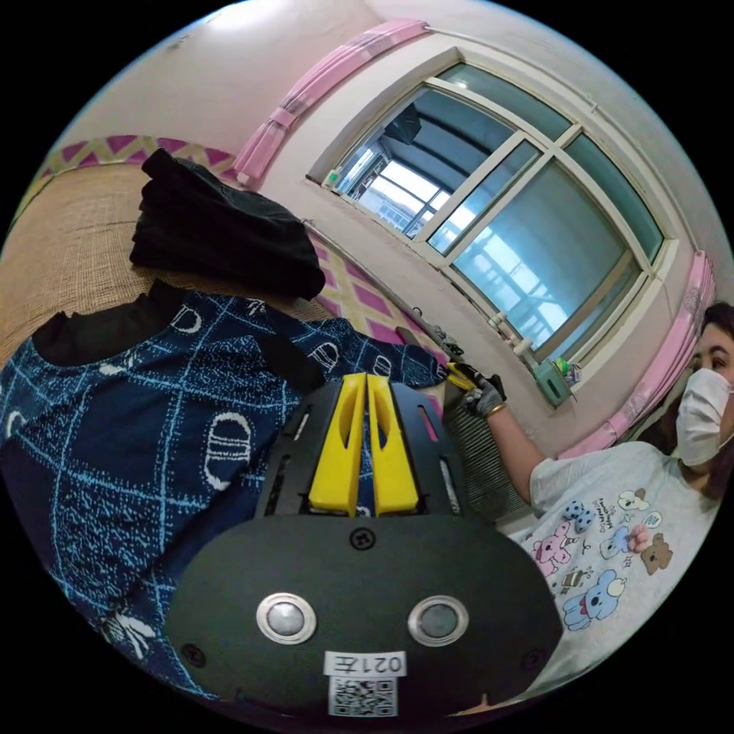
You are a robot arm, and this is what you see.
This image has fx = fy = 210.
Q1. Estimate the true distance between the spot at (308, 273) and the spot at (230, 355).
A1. 23.1 cm or so.

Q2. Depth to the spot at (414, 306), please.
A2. Somewhere near 102.8 cm.

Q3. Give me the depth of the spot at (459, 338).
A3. The spot at (459, 338) sits about 101.3 cm away.

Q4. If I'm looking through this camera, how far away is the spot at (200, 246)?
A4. Approximately 23.0 cm.

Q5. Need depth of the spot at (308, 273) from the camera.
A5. Looks like 37.0 cm.

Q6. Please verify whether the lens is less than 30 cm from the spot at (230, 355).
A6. Yes

